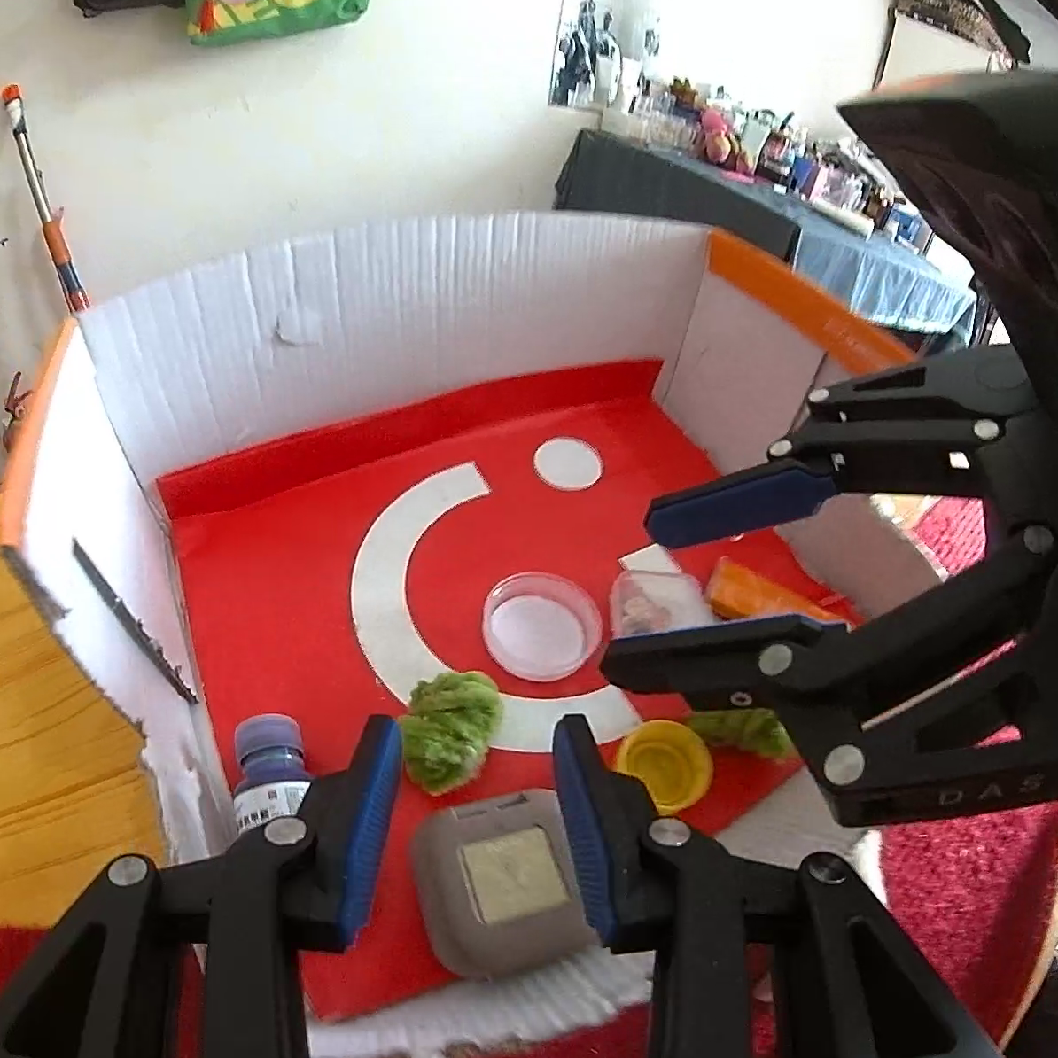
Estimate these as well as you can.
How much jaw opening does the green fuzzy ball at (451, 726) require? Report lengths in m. about 0.027 meters
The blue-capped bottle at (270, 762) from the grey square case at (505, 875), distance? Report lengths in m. about 0.071 meters
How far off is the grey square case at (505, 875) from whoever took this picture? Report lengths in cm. about 12.7 centimeters
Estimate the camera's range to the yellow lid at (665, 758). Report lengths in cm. about 16.5 centimeters
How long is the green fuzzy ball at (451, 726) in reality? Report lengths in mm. about 38 millimeters
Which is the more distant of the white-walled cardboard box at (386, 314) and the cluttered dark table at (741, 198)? the cluttered dark table
